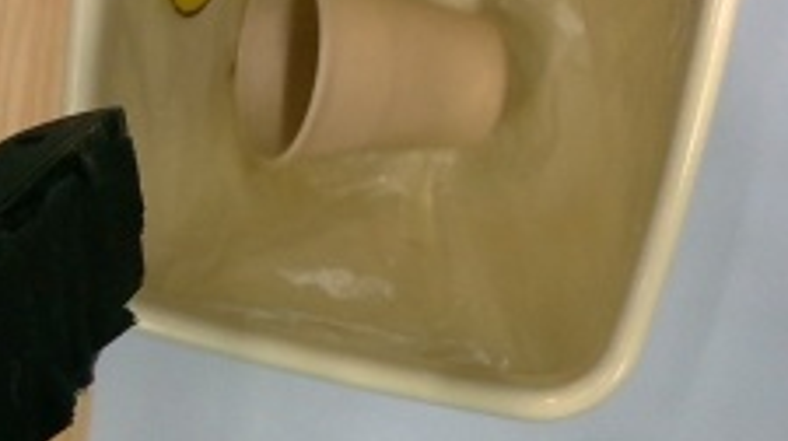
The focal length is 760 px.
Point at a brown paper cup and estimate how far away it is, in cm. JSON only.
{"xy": [376, 64], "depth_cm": 24.0}
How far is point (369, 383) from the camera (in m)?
0.20
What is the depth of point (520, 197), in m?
0.30
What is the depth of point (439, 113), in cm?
26.7
